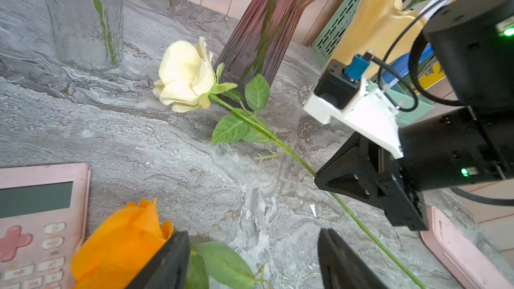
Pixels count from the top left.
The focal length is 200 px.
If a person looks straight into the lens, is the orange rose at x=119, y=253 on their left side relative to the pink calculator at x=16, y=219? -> Yes.
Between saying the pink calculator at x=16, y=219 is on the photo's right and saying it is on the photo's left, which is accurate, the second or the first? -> The second.
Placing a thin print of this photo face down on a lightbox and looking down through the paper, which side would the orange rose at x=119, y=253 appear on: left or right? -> Right.
